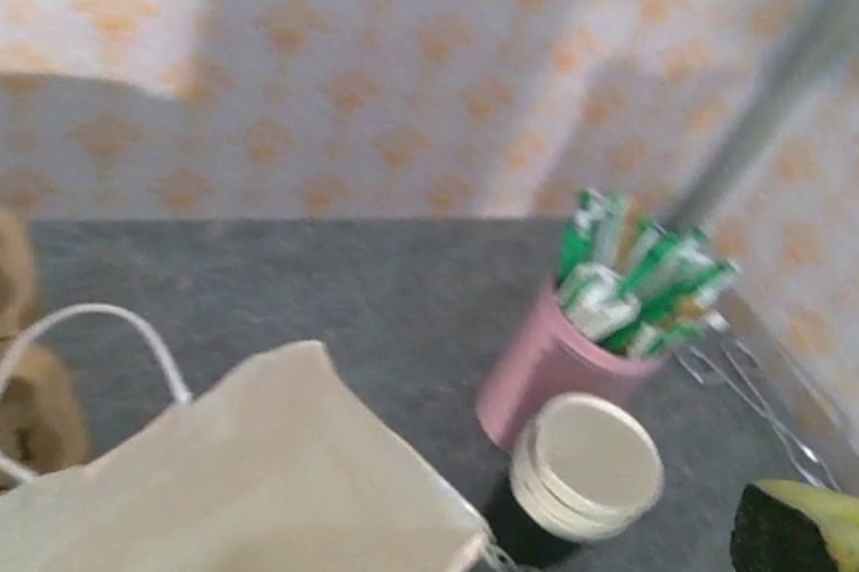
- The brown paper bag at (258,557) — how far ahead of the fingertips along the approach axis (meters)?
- 0.267 m
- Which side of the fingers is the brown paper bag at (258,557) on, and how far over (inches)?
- 2.2 in to the left
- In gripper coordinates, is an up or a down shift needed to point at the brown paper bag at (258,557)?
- down
